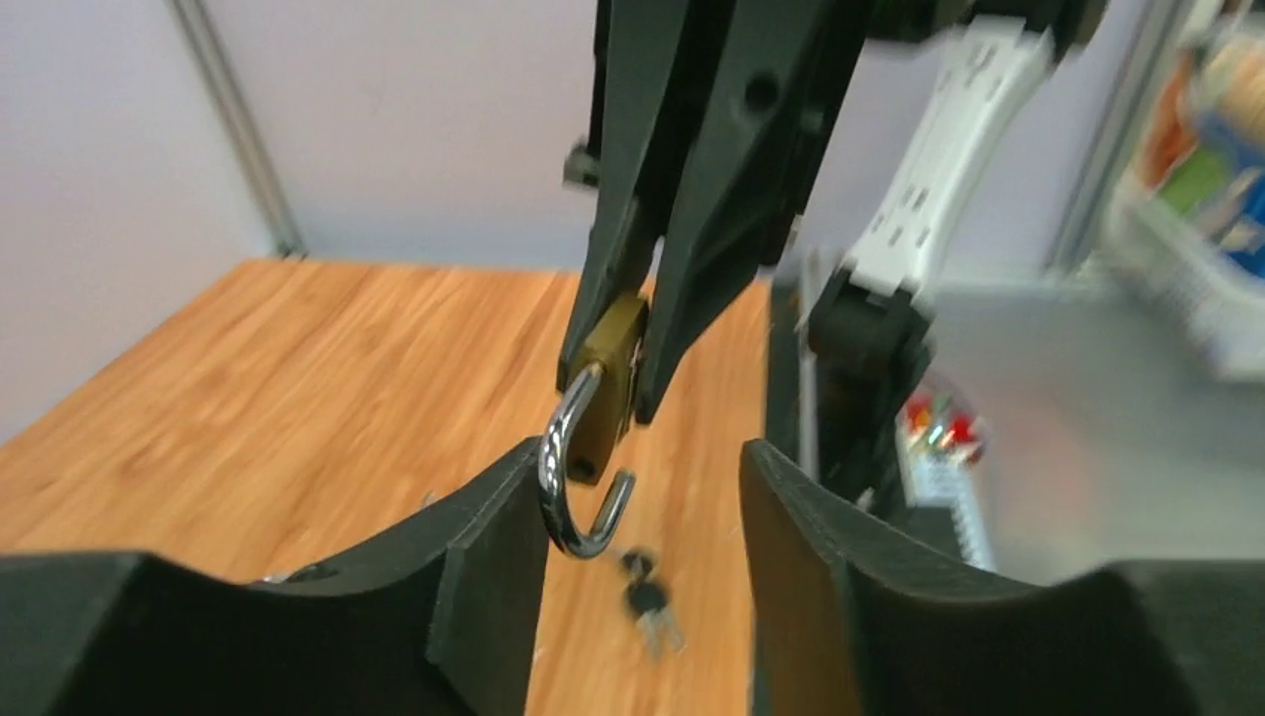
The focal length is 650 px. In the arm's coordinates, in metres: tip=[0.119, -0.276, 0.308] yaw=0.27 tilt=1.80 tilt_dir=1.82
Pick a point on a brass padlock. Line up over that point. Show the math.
Brass padlock: pixel (607, 351)
Where the gripper would land: (640, 444)
Offset right in the picture ≈ -0.005 m
Offset up in the picture ≈ 0.004 m
Picture right, in the arm's axes = (cos(yaw), sin(yaw)) = (cos(0.27), sin(0.27)) = (0.964, 0.267)
Picture up, in the arm's axes = (-sin(yaw), cos(yaw)) = (-0.267, 0.964)
Move = offset right · picture right + offset up · picture up = -0.005 · (0.964, 0.267) + 0.004 · (-0.267, 0.964) = (-0.006, 0.003) m
Target = tip + move = (0.119, -0.276) + (-0.006, 0.003) = (0.113, -0.273) m
Length of the move = √((-0.006)² + 0.003²) = 0.007 m
Lined up to begin with (within 0.02 m)? 0.007 < 0.02, so yes
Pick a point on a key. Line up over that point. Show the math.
Key: pixel (643, 595)
Where the gripper would land: (640, 444)
Offset right in the picture ≈ -0.024 m
Offset up in the picture ≈ 0.151 m, ignoring height (the point only appears below the landing spot because of the viewpoint)
Picture right, in the arm's axes = (cos(yaw), sin(yaw)) = (cos(0.27), sin(0.27)) = (0.964, 0.267)
Picture up, in the arm's axes = (-sin(yaw), cos(yaw)) = (-0.267, 0.964)
Move = offset right · picture right + offset up · picture up = -0.024 · (0.964, 0.267) + 0.151 · (-0.267, 0.964) = (-0.063, 0.139) m
Target = tip + move = (0.119, -0.276) + (-0.063, 0.139) = (0.056, -0.137) m
Length of the move = √((-0.063)² + 0.139²) = 0.153 m
Lined up to begin with (within 0.02 m)? 0.153 ≥ 0.02, so no
